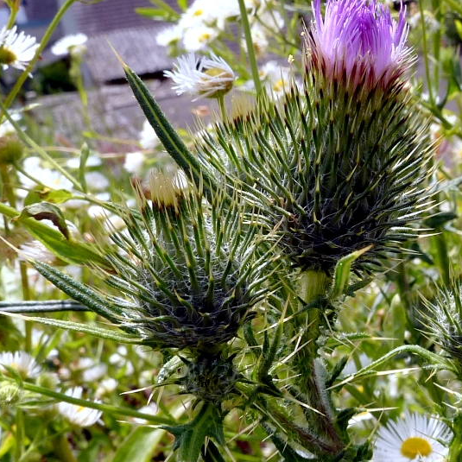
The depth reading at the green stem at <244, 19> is 23.0 cm.
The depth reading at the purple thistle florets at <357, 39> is 16.4 cm.
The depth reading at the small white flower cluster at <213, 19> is 27.9 cm.
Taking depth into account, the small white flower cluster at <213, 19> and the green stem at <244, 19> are 5.1 cm apart.
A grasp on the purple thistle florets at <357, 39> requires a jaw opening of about 1.8 cm.
